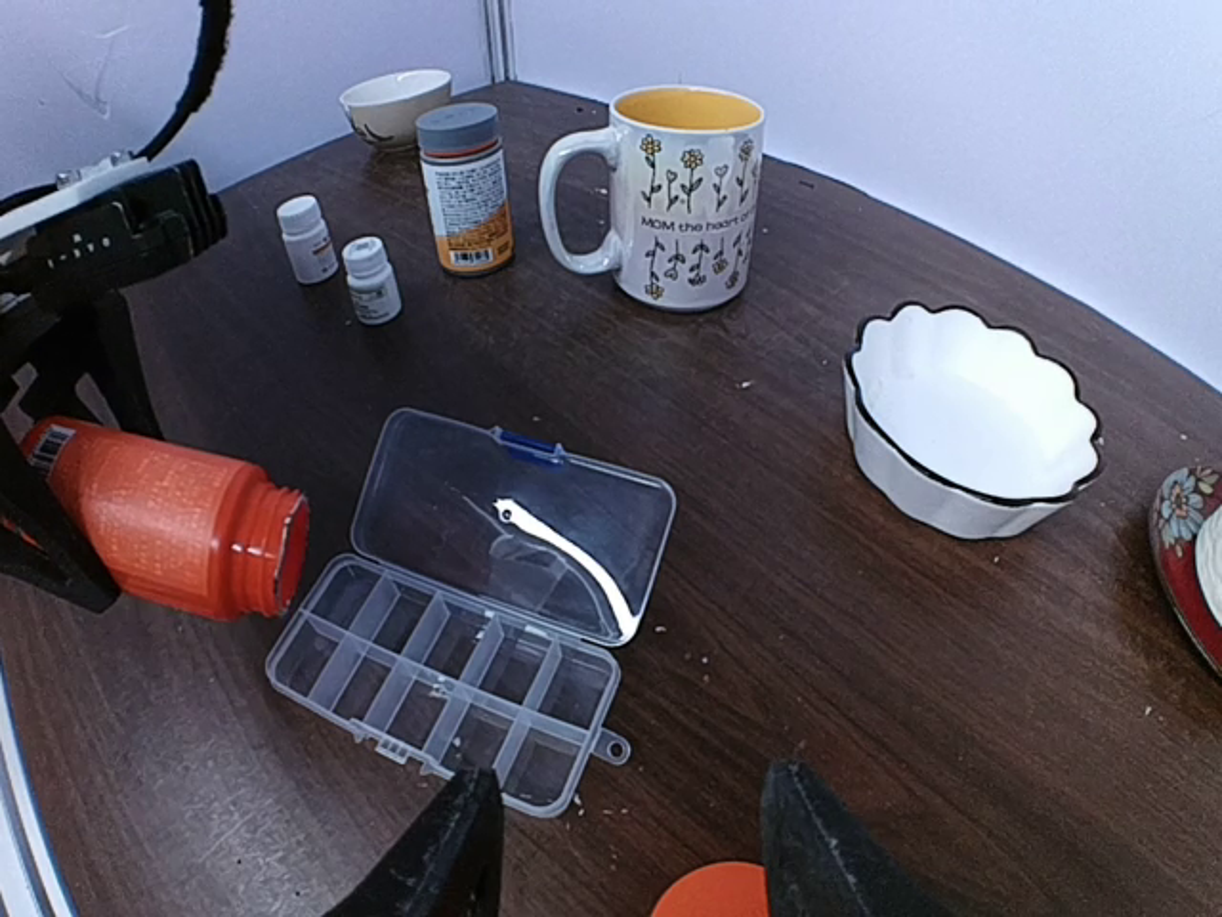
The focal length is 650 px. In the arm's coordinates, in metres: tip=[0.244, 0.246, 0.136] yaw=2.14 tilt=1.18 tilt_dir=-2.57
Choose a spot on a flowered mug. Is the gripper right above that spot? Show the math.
Flowered mug: pixel (680, 148)
Spot straight below the gripper: (637, 882)
Offset right in the image ≈ 0.030 m
Offset up in the image ≈ 0.297 m
Image right, in the arm's axes = (cos(yaw), sin(yaw)) = (cos(2.14), sin(2.14)) = (-0.539, 0.842)
Image up, in the arm's axes = (-sin(yaw), cos(yaw)) = (-0.842, -0.539)
Move = offset right * image right + offset up * image up = 0.030 * (-0.539, 0.842) + 0.297 * (-0.842, -0.539) = (-0.266, -0.135) m
New position = tip + move = (0.244, 0.246) + (-0.266, -0.135) = (-0.022, 0.111) m
Distance to move = sqrt((-0.266)^2 + (-0.135)^2) = 0.298 m
Lined up (within 0.02 m)? 0.298 >= 0.02, so no
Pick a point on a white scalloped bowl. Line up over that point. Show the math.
White scalloped bowl: pixel (974, 430)
Spot straight below the gripper: (637, 882)
Offset right in the image ≈ 0.185 m
Offset up in the image ≈ 0.201 m
Image right, in the arm's axes = (cos(yaw), sin(yaw)) = (cos(2.14), sin(2.14)) = (-0.539, 0.842)
Image up, in the arm's axes = (-sin(yaw), cos(yaw)) = (-0.842, -0.539)
Move = offset right * image right + offset up * image up = 0.185 * (-0.539, 0.842) + 0.201 * (-0.842, -0.539) = (-0.269, 0.047) m
New position = tip + move = (0.244, 0.246) + (-0.269, 0.047) = (-0.025, 0.293) m
Distance to move = sqrt((-0.269)^2 + 0.047^2) = 0.273 m
Already lined up (within 0.02 m)? 0.273 >= 0.02, so no
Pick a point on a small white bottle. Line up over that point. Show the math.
Small white bottle: pixel (302, 228)
Spot straight below the gripper: (637, 882)
Offset right in the image ≈ -0.221 m
Offset up in the image ≈ 0.359 m
Image right, in the arm's axes = (cos(yaw), sin(yaw)) = (cos(2.14), sin(2.14)) = (-0.539, 0.842)
Image up, in the arm's axes = (-sin(yaw), cos(yaw)) = (-0.842, -0.539)
Move = offset right * image right + offset up * image up = -0.221 * (-0.539, 0.842) + 0.359 * (-0.842, -0.539) = (-0.183, -0.380) m
New position = tip + move = (0.244, 0.246) + (-0.183, -0.380) = (0.061, -0.134) m
Distance to move = sqrt((-0.183)^2 + (-0.380)^2) = 0.422 m
Already lined up (within 0.02 m)? 0.422 >= 0.02, so no
